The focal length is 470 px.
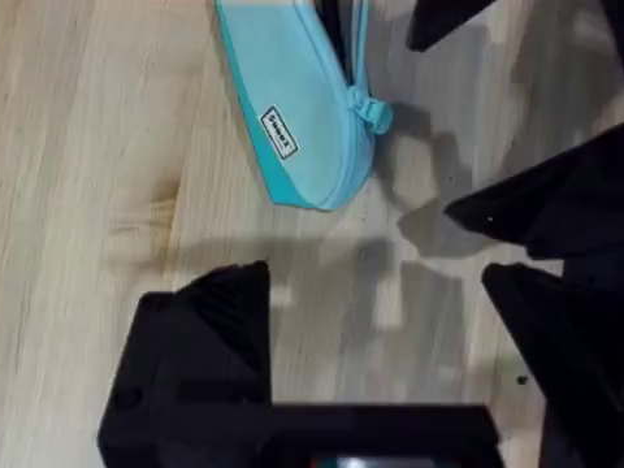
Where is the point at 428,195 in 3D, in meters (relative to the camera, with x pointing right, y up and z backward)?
(0.085, 0.028, -0.360)

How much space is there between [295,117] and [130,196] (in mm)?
140

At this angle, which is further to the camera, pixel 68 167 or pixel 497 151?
pixel 497 151

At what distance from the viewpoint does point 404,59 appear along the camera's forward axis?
1.204ft

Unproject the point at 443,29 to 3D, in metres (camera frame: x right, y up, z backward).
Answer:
(0.071, 0.110, -0.264)

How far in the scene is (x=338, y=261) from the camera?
0.350 meters

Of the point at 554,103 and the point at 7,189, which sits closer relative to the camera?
the point at 7,189

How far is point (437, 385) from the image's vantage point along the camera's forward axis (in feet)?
1.143

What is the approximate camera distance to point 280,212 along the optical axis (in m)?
0.350

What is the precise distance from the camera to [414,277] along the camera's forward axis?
35.4 centimetres

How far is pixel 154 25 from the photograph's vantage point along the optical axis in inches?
13.93

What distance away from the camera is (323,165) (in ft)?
0.954

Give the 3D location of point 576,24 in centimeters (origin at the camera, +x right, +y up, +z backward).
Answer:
(20.0, 15.9, -38.0)

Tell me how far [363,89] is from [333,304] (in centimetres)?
15.6

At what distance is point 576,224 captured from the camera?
191mm

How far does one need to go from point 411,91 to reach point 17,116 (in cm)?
29.7

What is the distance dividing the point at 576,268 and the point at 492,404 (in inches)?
4.52

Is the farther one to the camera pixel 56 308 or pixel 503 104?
pixel 503 104

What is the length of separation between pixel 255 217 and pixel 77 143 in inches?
5.71

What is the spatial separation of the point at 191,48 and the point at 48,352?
0.249 m

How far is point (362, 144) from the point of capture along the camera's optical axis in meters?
0.290
